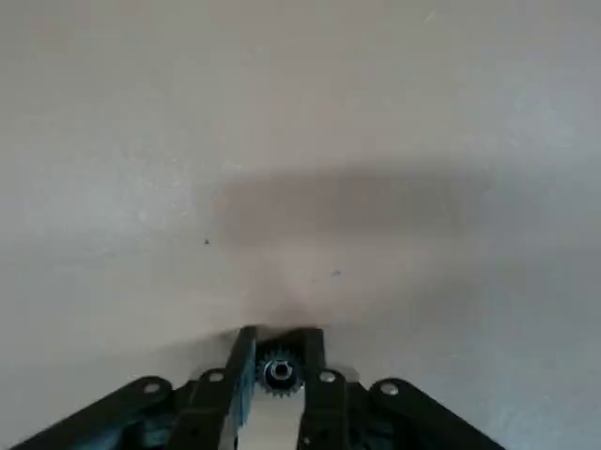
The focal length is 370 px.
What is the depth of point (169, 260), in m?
0.156
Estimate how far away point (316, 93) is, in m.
0.151
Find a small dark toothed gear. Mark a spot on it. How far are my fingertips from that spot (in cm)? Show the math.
Where the fingertips would meet: at (282, 348), depth: about 15.6 cm
Small dark toothed gear: at (278, 367), depth: about 15.3 cm
Forward = object depth - fingertip depth = 15.3 - 15.6 = -0.3 cm
Right of the fingertips: about -0.2 cm
Down from the fingertips: about 0.8 cm
Total distance = sqrt(forward^2 + right^2 + down^2) = sqrt((-0.3)^2 + (-0.2)^2 + 0.8^2) = 0.9 cm
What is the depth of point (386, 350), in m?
0.161
